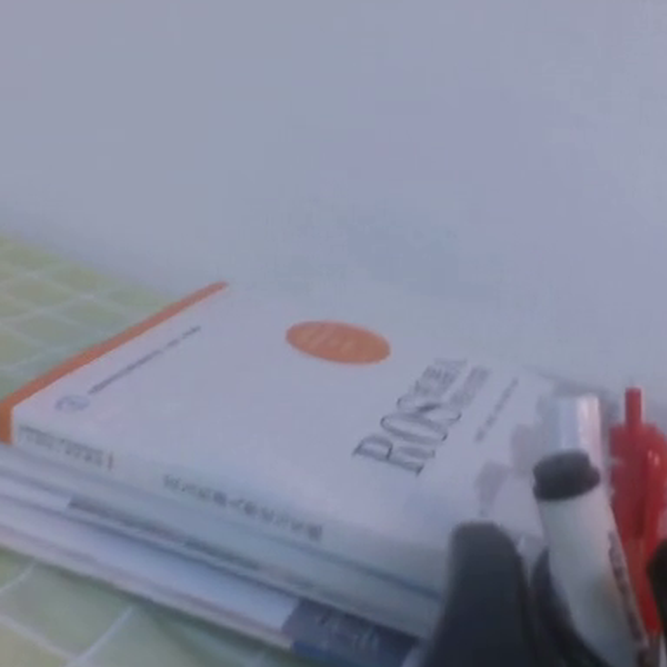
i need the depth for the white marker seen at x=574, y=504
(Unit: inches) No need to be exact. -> Estimated at 9 inches.
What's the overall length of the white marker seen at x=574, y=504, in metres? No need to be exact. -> Around 0.05 metres long.
